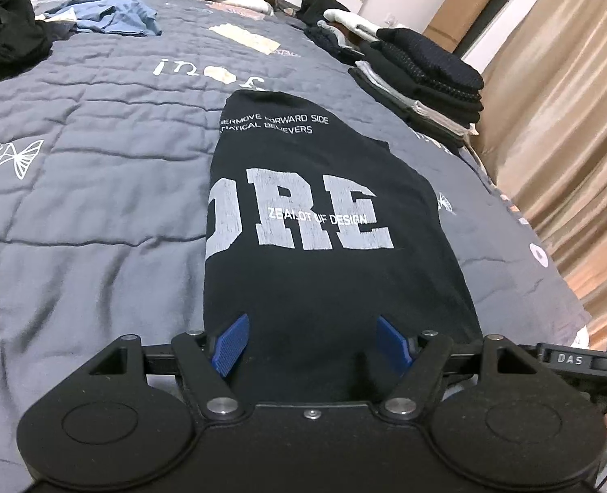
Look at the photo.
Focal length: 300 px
As the crow flies, the black T-shirt at pixel (325,229) to the surface at (445,32) is 206.9 cm.
The vector from the surface at (249,128) to the surface at (352,118) has a length of 32.4 cm.
Judging by eye, the black T-shirt at pixel (325,229) is 22.6 cm from the camera.
The surface at (445,32) is at a depth of 145.7 cm.
Looking through the camera, the surface at (352,118) is about 53.1 cm away.
